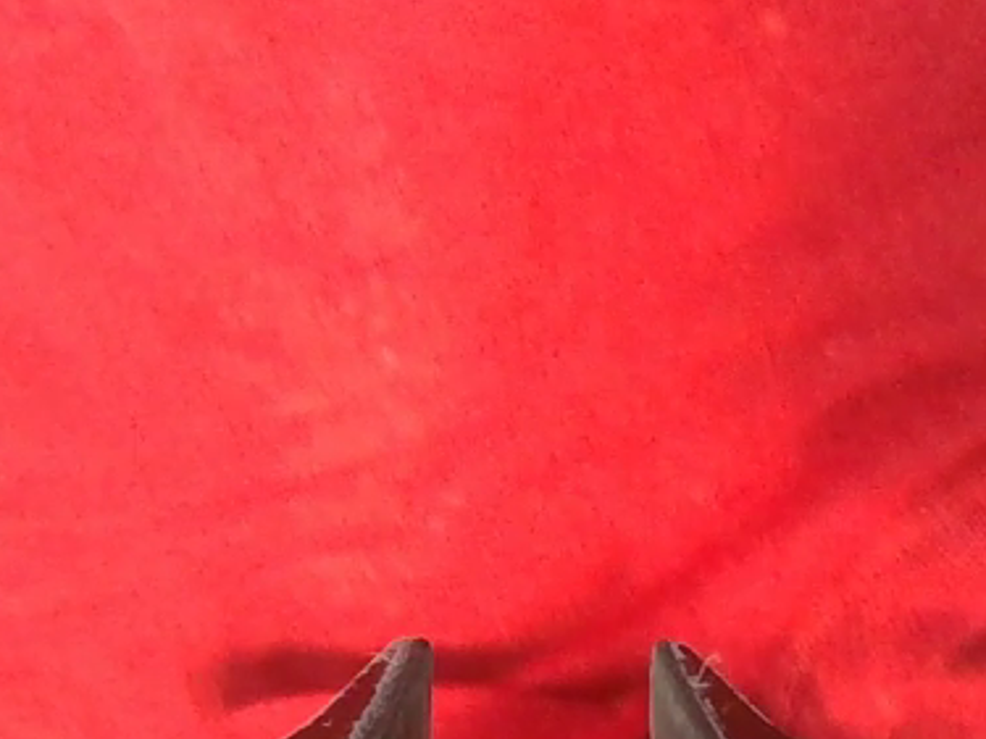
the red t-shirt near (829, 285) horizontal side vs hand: right
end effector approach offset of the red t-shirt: 0.05 m
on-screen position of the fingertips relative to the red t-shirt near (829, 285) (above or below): below
